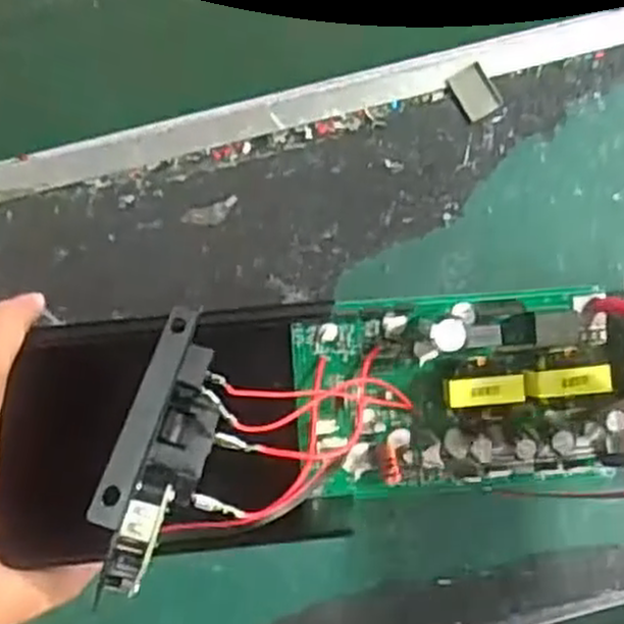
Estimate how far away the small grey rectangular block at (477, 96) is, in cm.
38.4
